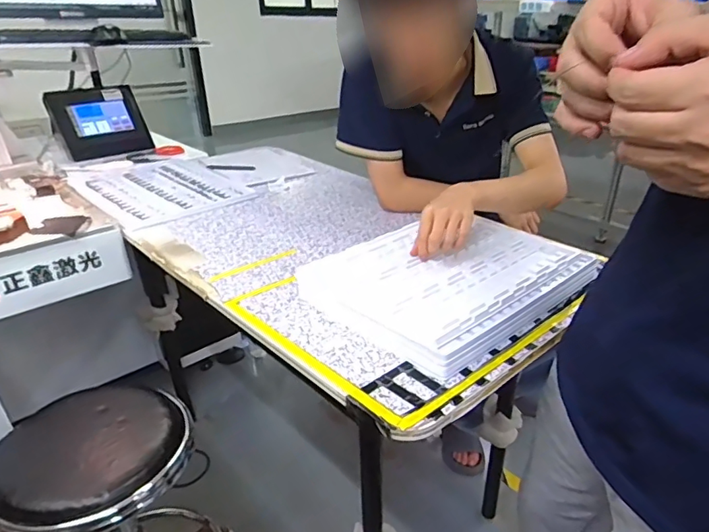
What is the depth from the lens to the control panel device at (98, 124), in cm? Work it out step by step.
Opposite edges: (53, 129), (142, 113)
True size across the line of sight: about 26.3 cm
Apparent size = sqrt((142 - 53)^2 + (129 - 113)^2) = 90 px
Focal length: about 510 px
Depth = focal length * true size / apparent size = 510 * 26.3 / 90 = 149.0 cm
